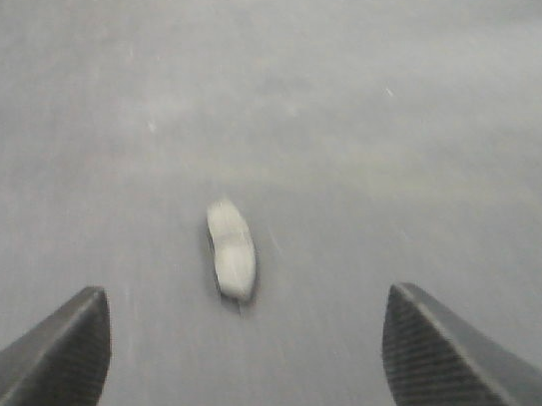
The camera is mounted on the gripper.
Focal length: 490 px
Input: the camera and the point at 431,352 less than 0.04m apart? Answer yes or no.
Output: No
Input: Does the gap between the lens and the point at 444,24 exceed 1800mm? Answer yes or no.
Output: No
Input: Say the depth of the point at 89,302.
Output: 10.2cm
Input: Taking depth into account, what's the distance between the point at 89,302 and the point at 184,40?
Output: 64.0cm
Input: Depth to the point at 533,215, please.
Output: 44.5cm
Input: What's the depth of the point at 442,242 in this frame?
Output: 42.3cm
